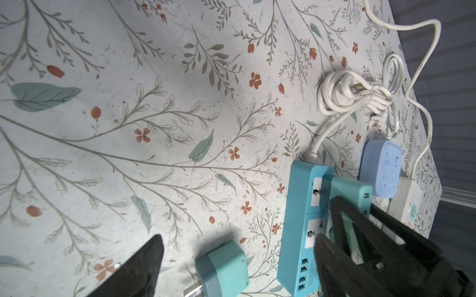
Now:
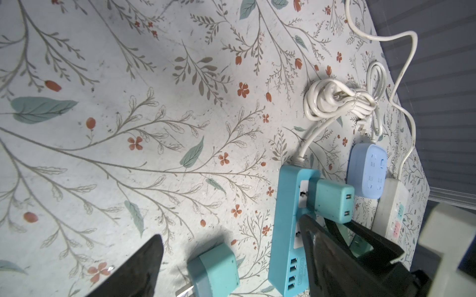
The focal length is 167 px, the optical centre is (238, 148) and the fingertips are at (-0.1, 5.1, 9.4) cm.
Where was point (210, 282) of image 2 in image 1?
[219, 282]
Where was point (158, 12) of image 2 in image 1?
out of view
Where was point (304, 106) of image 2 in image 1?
[318, 99]
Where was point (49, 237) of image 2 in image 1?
[53, 232]
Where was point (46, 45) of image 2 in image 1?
[48, 27]
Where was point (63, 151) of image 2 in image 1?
[67, 142]
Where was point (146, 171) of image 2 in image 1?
[153, 164]
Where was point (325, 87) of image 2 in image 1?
[341, 79]
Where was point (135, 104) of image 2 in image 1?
[143, 93]
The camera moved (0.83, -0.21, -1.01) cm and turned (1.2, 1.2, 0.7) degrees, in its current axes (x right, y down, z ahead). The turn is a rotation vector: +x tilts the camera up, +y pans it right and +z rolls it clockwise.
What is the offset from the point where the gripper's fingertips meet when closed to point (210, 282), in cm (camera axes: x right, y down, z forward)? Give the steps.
Same point in image 1: (219, 282)
Lens distortion: small
Corrected for the turn = (219, 282) rotated by (-1.2, -1.2, -0.7) degrees = (217, 288)
Disparity in x = 217 - 210 = 7 px, too small to triangulate
Estimated depth ≈ 16.2 cm
Right of the camera ≈ -2.7 cm
Down from the camera ≈ 12.2 cm
Offset = (right, down, depth) - fingertips = (-2.7, 12.2, 16.2) - (-0.1, 5.1, 9.4) = (-2.6, 7.1, 6.8) cm
Between the fingers? no
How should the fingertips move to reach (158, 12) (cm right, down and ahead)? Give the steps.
Same point in image 1: out of view, so can't triangulate
Estimated depth ≈ 14.9 cm
Right of the camera ≈ -7.2 cm
Down from the camera ≈ -11.4 cm
Offset = (right, down, depth) - fingertips = (-7.2, -11.4, 14.9) - (-0.1, 5.1, 9.4) = (-7.1, -16.5, 5.5) cm
Between the fingers? no
